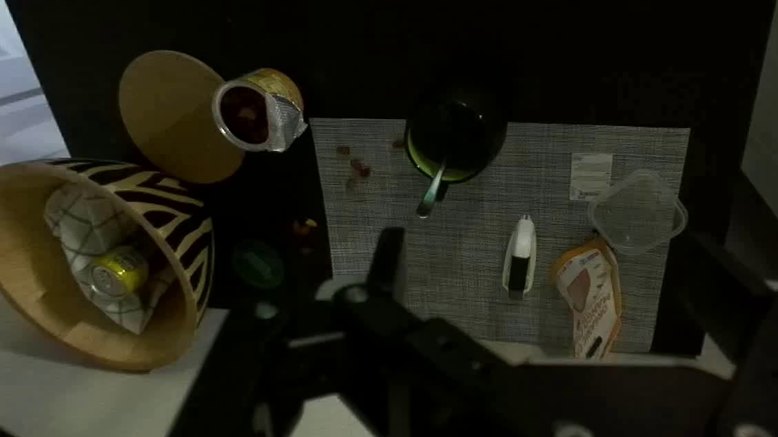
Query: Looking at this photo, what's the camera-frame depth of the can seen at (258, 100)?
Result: 60.7 cm
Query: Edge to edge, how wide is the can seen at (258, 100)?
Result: 10.6 cm
